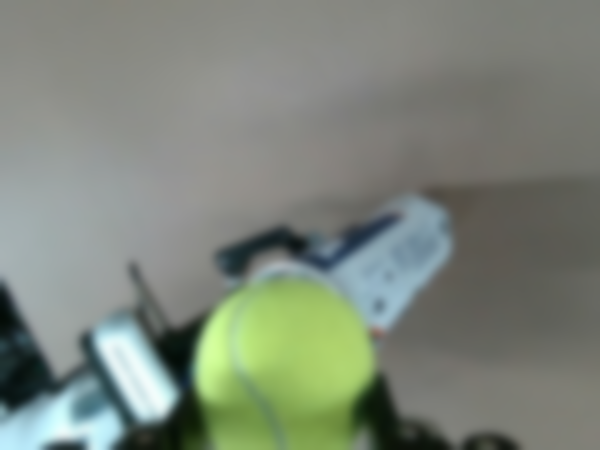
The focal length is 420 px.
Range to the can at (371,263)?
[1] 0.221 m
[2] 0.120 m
1

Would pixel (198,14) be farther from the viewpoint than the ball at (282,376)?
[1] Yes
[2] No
1

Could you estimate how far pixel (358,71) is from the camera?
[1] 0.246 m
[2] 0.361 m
2

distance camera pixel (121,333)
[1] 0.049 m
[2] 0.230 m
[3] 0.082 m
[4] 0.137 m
2

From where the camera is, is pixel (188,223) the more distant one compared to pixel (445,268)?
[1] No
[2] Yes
2

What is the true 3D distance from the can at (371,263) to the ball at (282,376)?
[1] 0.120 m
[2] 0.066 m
1

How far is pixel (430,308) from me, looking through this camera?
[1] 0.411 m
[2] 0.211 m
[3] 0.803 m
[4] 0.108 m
1

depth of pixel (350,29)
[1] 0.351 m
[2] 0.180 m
1

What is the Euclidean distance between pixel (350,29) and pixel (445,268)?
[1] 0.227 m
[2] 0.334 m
1

